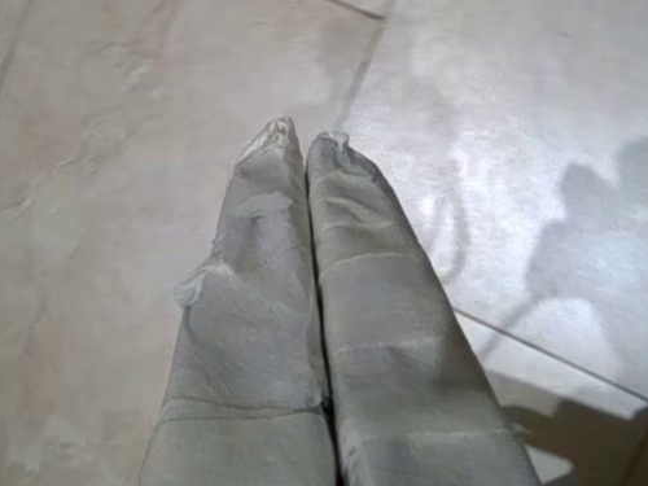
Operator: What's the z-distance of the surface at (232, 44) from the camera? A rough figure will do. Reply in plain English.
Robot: 0.76 m.
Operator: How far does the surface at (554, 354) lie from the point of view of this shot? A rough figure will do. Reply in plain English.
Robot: I'd say 0.72 m.
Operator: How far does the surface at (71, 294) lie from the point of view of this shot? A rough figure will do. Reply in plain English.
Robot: 0.82 m or so.
